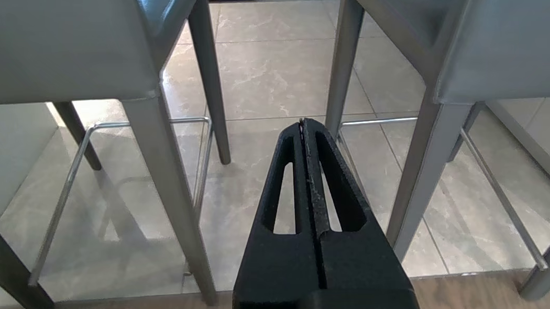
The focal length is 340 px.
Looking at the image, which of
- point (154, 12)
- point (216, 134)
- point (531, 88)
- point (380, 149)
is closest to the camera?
point (531, 88)

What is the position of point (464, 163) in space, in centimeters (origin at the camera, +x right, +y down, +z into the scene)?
(58.5, 2.6, 104.0)

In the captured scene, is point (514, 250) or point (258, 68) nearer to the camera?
point (514, 250)

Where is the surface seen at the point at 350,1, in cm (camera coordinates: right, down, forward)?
(14.7, -30.1, 65.2)

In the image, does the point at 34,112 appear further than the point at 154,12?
Yes

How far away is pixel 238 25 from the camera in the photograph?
1763 mm

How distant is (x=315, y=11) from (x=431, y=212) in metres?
1.374

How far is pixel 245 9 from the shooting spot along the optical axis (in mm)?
1912

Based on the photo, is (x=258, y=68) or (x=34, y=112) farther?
(x=258, y=68)

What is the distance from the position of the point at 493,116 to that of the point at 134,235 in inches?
48.36

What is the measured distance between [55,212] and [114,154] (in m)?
0.339

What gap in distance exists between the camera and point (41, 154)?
1.082 metres

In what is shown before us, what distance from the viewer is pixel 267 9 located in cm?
190.9

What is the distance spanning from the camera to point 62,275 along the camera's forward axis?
793 mm

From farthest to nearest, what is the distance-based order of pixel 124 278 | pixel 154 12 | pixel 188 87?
pixel 188 87 → pixel 124 278 → pixel 154 12

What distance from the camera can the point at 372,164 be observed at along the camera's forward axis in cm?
103.9

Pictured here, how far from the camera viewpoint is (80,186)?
985 millimetres

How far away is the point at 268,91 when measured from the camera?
4.351ft

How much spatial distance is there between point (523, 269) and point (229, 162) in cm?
79.8

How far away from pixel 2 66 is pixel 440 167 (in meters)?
0.502

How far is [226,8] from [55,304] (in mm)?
1674

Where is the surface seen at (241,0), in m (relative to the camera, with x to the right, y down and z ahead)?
(-0.202, -0.935, 2.017)

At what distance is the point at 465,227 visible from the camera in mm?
876
